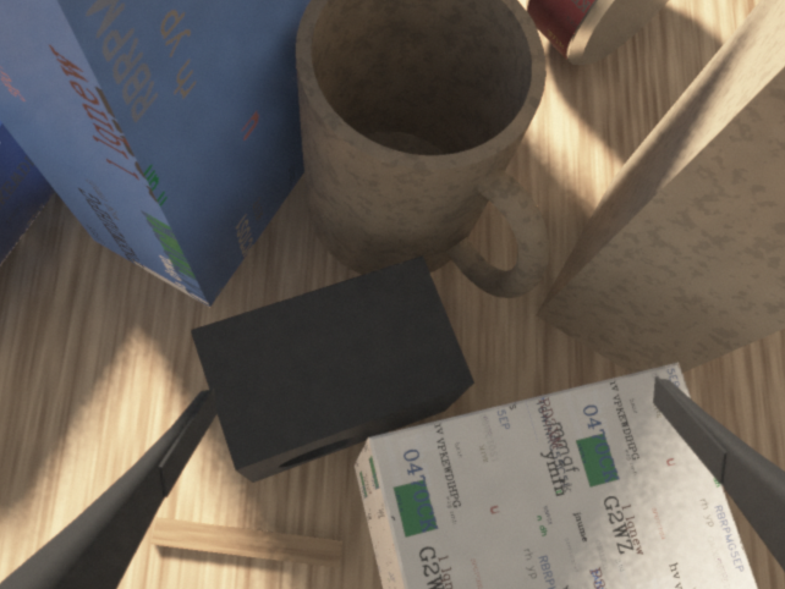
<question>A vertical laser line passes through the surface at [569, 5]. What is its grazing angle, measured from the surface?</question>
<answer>10°.</answer>
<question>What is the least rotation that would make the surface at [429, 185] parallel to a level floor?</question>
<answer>90°.</answer>
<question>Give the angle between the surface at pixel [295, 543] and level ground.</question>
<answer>0°.</answer>
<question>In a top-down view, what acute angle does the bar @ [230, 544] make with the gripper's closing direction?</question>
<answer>9°.</answer>
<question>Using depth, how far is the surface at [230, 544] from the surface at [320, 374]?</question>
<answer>8cm.</answer>
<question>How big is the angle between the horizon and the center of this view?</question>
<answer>71°.</answer>
